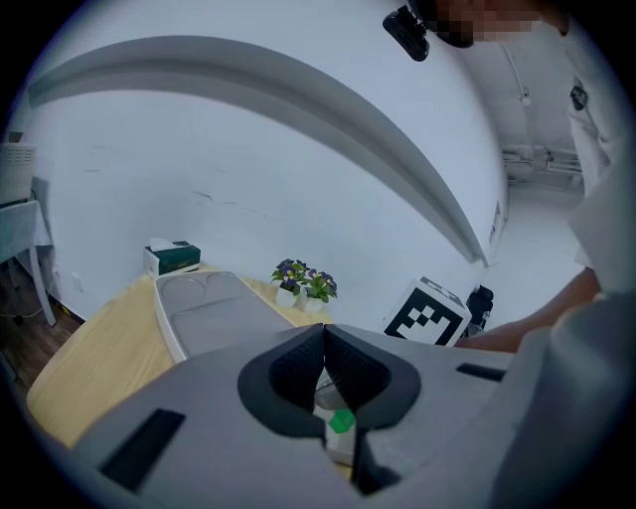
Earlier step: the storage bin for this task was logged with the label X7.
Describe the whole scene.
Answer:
A light wooden table stands by a plain white wall and holds a pale tray, among other items. A gripper with black jaws fills the foreground, and a person in light clothing is at the right. Another table can be seen at the far left, above a dark wooden floor.
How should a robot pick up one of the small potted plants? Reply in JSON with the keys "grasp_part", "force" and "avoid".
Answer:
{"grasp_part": "the sides of the white pot", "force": "gentle", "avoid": "squeezing the flowers or leaves, or tipping the pot"}
what depth is the spot at pixel (x=260, y=183) at
Tell me briefly.
Answer:
47.8 cm, roughly.
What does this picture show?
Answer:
A fisheye view from behind a gripper with dark jaws, looking over a light wooden table in a white room, with a person at the right.
Checking: how far is the point near (x=214, y=313) from my camera right now? Answer in a sentence.
Answer:
It's roughly 22.0 cm from the lens.
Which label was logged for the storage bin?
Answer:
X7
The spot at pixel (x=442, y=201) vs the spot at pixel (x=220, y=192): is the first one nearer the camera?
Answer:
no
